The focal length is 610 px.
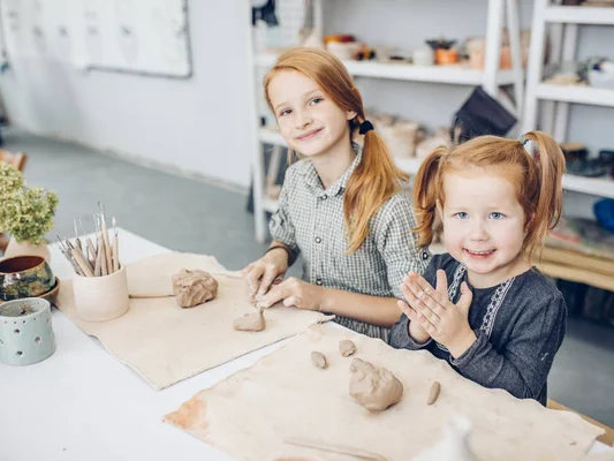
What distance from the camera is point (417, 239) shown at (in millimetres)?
1384

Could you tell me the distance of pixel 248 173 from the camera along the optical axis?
4227 millimetres

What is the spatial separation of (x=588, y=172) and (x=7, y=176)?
6.50ft

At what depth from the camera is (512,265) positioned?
110 cm

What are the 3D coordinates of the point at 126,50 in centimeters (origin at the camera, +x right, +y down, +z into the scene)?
(-139, -139, 468)

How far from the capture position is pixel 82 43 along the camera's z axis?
5.17 meters

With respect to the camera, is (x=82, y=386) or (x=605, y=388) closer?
(x=82, y=386)

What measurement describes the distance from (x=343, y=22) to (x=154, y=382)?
8.64ft

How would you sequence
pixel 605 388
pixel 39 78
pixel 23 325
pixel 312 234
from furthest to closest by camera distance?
pixel 39 78 → pixel 605 388 → pixel 312 234 → pixel 23 325

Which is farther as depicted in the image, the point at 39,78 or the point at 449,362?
the point at 39,78

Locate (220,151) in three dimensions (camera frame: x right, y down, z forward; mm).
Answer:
(-620, -566, 4360)

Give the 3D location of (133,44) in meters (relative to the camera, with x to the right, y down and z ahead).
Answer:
(-1.31, -1.40, 4.58)

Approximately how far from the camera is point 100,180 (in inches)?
183

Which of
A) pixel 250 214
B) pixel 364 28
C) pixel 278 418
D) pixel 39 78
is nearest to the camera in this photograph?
pixel 278 418

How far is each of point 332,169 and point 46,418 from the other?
32.8 inches

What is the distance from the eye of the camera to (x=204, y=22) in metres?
4.05

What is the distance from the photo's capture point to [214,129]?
4.32 metres

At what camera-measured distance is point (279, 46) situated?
3367mm

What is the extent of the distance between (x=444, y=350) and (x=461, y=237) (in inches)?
8.7

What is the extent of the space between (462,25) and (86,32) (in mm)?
3486

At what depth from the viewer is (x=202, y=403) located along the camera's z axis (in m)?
0.94

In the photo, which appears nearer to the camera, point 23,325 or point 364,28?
point 23,325

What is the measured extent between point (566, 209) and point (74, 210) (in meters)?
2.98
